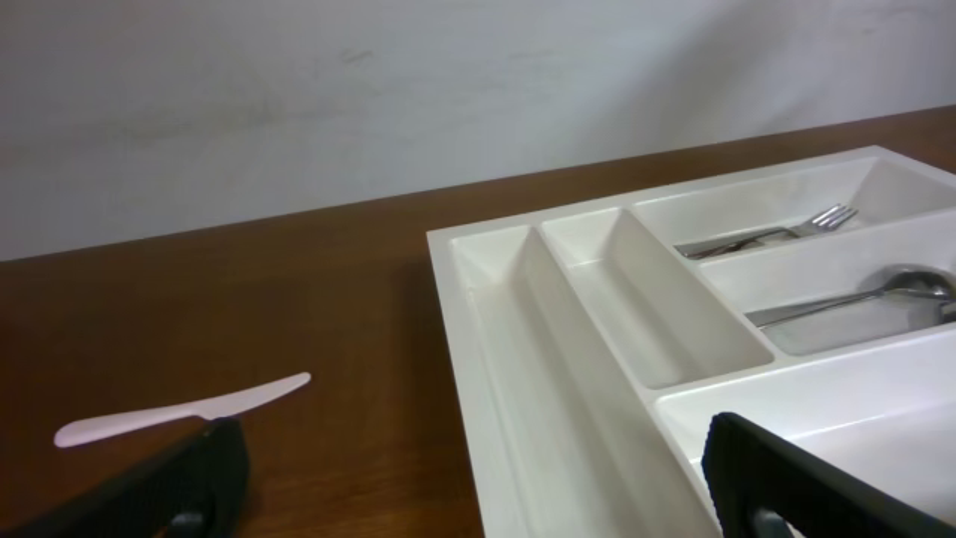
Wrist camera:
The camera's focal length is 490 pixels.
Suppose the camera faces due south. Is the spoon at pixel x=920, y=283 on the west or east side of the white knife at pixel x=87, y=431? west
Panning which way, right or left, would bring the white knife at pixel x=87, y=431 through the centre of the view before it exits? left
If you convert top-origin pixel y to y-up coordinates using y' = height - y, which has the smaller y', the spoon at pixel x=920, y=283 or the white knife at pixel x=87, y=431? the white knife
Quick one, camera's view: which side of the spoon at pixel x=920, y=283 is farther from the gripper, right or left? right
